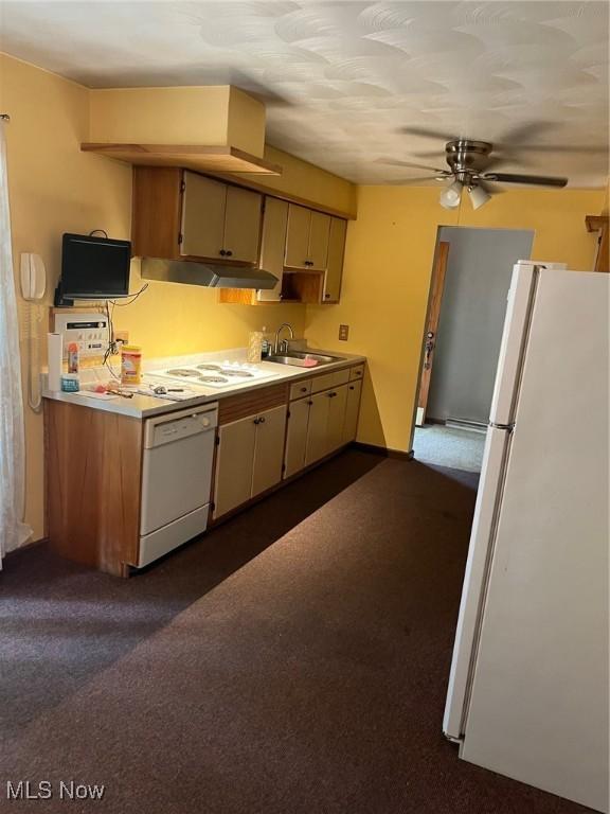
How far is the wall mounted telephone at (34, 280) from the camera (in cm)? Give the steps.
Opposite edges: (32, 252), (32, 301)
True size across the view ≈ 23.4 cm
Size in the image = 301 - 252 = 49 px
Focal length ≈ 600 px
Depth = focal length · true size / size in the image = 600 · 23.4 / 49 = 286.5 cm
